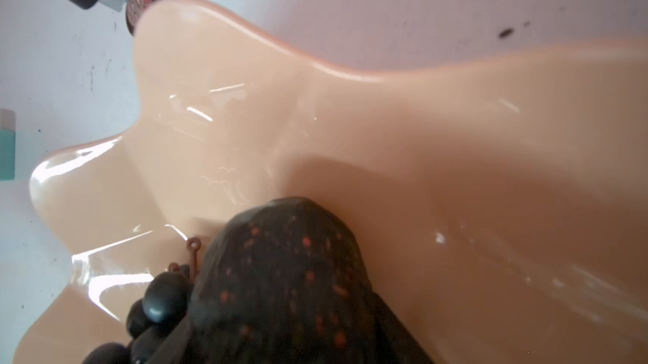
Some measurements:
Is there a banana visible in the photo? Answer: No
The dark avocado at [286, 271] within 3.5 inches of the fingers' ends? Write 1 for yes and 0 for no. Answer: 1
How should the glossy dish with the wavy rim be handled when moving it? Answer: Keep it level and grip gently
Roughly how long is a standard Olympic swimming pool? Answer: 50 metres
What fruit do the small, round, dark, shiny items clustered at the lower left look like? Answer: Grapes
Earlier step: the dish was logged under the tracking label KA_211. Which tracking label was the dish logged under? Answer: KA_211
